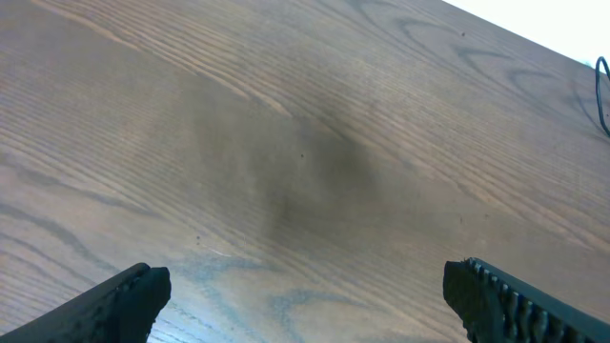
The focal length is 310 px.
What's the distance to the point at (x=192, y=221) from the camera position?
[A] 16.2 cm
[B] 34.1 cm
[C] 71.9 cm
B
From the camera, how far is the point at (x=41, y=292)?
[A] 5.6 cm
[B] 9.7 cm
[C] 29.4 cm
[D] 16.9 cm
C
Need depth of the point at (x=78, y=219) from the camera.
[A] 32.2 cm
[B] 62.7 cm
A
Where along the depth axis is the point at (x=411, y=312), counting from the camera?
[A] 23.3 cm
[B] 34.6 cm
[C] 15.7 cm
B
